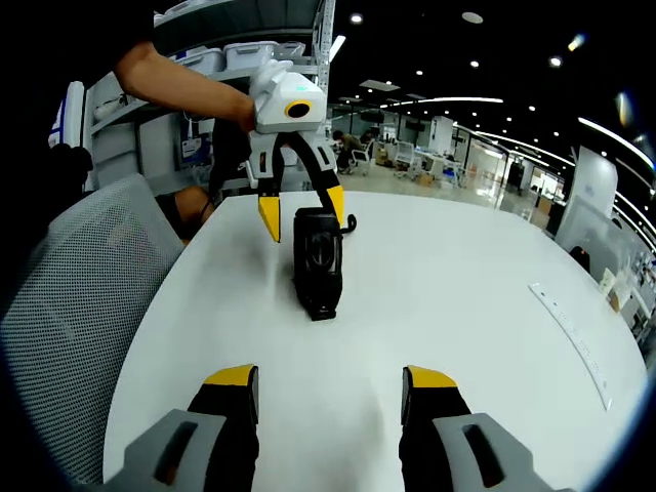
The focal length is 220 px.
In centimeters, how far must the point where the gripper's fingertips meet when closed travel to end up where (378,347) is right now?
6.4

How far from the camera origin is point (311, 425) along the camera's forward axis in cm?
11.6

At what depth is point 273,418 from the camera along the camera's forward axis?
4.58 inches

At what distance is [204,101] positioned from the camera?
194 mm

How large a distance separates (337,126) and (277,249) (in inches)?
225.83

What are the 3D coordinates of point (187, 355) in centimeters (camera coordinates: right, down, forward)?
(-12.8, 8.4, 14.9)

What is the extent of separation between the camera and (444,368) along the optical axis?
0.156 metres

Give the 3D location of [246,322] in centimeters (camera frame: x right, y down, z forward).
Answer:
(-8.1, 5.9, 19.1)

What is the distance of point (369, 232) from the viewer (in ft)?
1.176

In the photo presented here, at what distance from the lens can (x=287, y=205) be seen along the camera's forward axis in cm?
48.0

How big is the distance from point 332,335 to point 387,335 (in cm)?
5.1

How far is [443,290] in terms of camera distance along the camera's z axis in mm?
245

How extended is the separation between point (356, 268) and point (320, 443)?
20.4cm

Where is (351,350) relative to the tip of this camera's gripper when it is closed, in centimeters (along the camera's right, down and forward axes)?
(1.3, 1.4, 4.7)

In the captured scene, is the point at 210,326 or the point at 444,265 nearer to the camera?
the point at 210,326

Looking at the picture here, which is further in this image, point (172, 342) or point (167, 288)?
point (167, 288)

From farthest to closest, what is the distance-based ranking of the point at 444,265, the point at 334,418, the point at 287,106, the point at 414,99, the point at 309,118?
the point at 414,99 → the point at 444,265 → the point at 309,118 → the point at 287,106 → the point at 334,418

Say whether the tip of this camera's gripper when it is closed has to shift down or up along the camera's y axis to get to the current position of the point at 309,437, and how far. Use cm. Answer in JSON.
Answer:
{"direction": "down", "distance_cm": 5.5}

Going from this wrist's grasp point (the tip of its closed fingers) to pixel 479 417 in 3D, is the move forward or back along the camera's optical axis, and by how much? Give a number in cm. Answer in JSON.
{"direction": "back", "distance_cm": 7.8}

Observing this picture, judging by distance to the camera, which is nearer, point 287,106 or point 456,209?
point 287,106

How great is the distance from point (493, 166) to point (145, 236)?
6034mm

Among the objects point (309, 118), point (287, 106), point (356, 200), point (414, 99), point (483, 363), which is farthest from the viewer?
point (414, 99)

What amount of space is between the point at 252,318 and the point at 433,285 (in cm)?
21.3

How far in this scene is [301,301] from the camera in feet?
0.720

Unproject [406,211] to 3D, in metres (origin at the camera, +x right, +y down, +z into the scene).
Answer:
(0.173, -0.113, 0.469)

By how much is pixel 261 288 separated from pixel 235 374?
15.5 centimetres

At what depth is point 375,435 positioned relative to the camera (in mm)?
111
